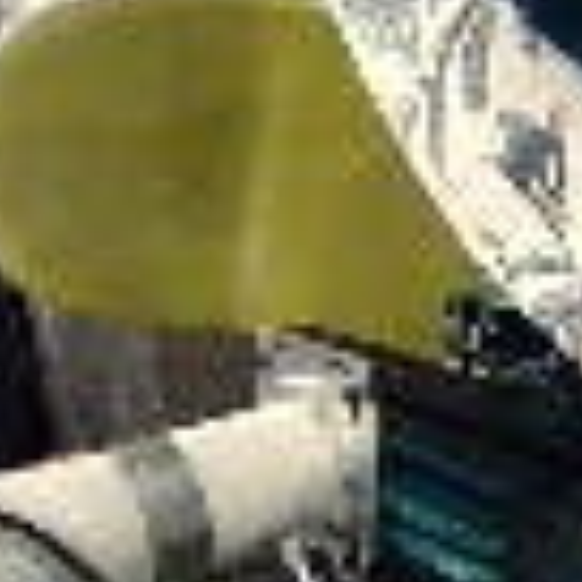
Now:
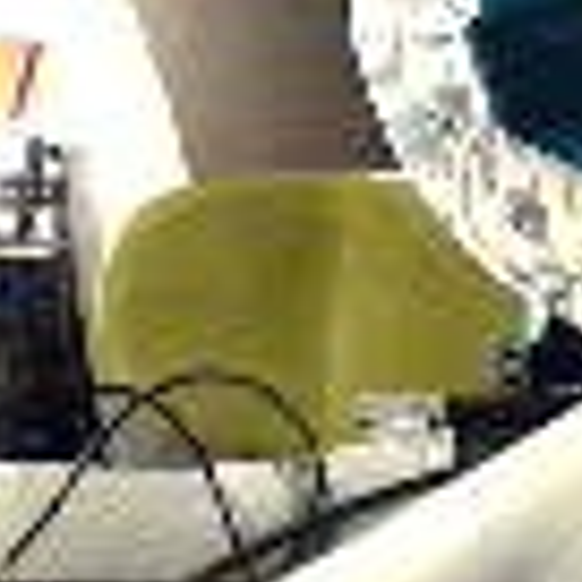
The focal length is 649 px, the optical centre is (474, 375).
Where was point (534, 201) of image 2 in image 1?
[551, 144]
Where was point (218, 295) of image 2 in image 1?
[112, 138]
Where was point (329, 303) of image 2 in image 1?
[252, 152]
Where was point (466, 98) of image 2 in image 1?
out of view
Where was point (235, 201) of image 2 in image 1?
[157, 16]
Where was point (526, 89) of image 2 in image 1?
out of view
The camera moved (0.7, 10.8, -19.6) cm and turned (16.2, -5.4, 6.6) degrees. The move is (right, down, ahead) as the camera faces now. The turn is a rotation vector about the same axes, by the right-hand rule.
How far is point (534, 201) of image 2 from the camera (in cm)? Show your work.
Same point in image 1: (551, 144)
Lens distortion: too large to triangulate
Estimated depth ≈ 48.8 cm
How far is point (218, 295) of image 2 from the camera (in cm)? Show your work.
Same point in image 1: (112, 138)
Lens distortion: too large to triangulate
Estimated depth ≈ 107.8 cm
